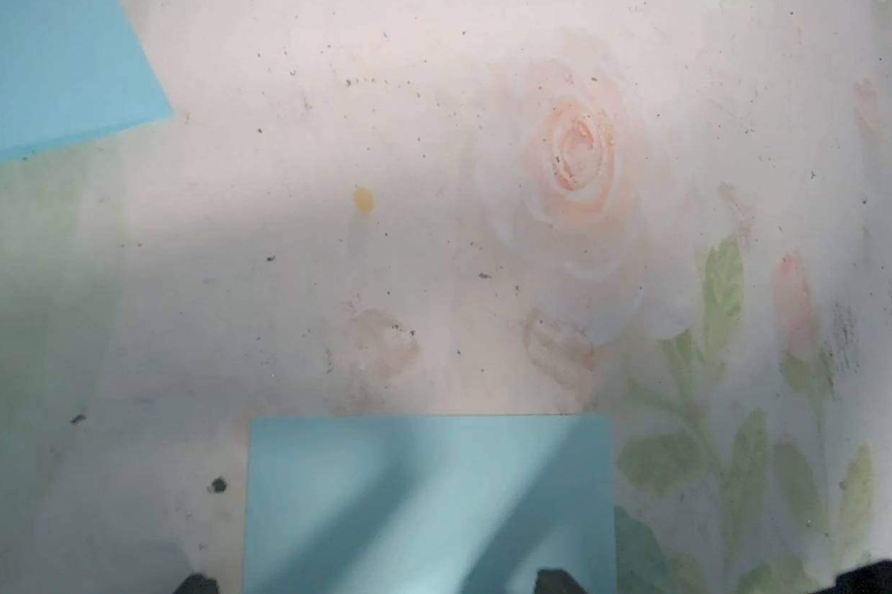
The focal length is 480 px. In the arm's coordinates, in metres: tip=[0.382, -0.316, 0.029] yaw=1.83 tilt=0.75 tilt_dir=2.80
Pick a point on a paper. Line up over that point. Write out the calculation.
Paper: pixel (408, 517)
Going straight down, the gripper lands at: (343, 553)
Gap right in the image ~ 0.017 m
Gap up in the image ~ 0.006 m
Image right, in the arm's axes = (cos(yaw), sin(yaw)) = (cos(1.83), sin(1.83)) = (-0.256, 0.967)
Image up, in the arm's axes = (-sin(yaw), cos(yaw)) = (-0.967, -0.256)
Move = gap right * image right + gap up * image up = 0.017 * (-0.256, 0.967) + 0.006 * (-0.967, -0.256) = (-0.010, 0.015) m
Goal = tip + move = (0.382, -0.316) + (-0.010, 0.015) = (0.372, -0.301) m
Length of the move = sqrt((-0.010)**2 + 0.015**2) = 0.018 m
Lined up before moving (within 0.02 m)? 0.018 < 0.02, so yes
